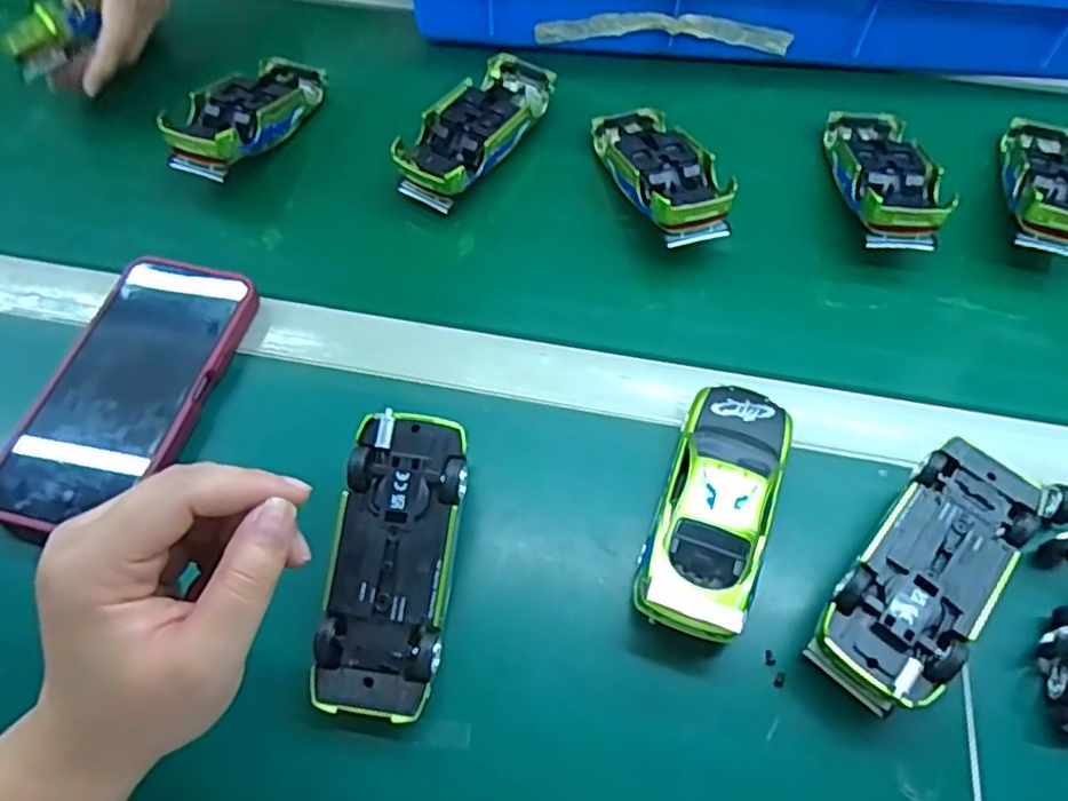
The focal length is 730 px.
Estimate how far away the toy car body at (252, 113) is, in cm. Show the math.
Edges: (171, 168), (322, 69)
Physical span ≈ 12.3 cm
Span in the image = √((322 - 171)² + (168 - 69)²) = 181 px
Distance from the camera = focal length × physical span / span in the image = 730 × 12.3 / 181 = 49.6 cm
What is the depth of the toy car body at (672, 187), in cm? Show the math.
Edges: (619, 113), (724, 237)
Physical span ≈ 10.5 cm
Span in the image = √((724 - 619)² + (237 - 113)²) = 162 px
Distance from the camera = focal length × physical span / span in the image = 730 × 10.5 / 162 = 47.3 cm
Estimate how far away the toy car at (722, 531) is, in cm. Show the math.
Edges: (758, 392), (678, 630)
Physical span ≈ 12.2 cm
Span in the image = √((758 - 678)² + (630 - 392)²) = 251 px
Distance from the camera = focal length × physical span / span in the image = 730 × 12.2 / 251 = 35.5 cm
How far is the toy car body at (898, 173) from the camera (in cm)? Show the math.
Edges: (858, 112), (927, 251)
Physical span ≈ 10.1 cm
Span in the image = √((927 - 858)² + (251 - 112)²) = 155 px
Distance from the camera = focal length × physical span / span in the image = 730 × 10.1 / 155 = 47.6 cm
